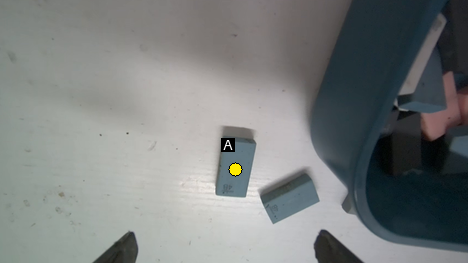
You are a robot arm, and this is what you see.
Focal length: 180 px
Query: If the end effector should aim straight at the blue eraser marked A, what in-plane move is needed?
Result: 0.6 cm right, then 0.6 cm up
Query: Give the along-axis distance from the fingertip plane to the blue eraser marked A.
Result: 5.0 cm
